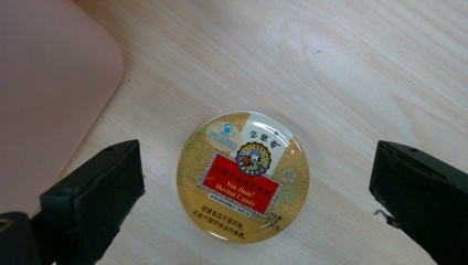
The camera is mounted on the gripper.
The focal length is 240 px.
Query: How much distance separates the camera from the round candy tin?
A) 199 mm B) 317 mm C) 125 mm
Result: C) 125 mm
Query: need width of the round candy tin
A) 22 mm B) 69 mm C) 32 mm D) 47 mm
Result: B) 69 mm
